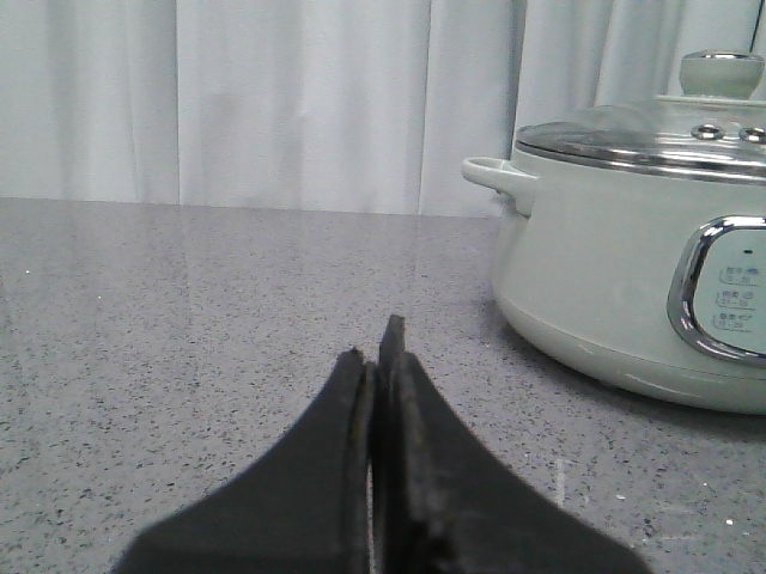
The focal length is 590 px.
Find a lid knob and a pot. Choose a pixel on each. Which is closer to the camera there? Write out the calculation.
Lid knob: pixel (711, 72), depth ≈ 35.6 cm
Pot: pixel (628, 269), depth ≈ 30.5 cm
Depths: 30.5 < 35.6
Closer: pot
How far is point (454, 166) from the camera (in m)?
0.77
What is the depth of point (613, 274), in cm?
31.1
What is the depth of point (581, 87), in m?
0.75
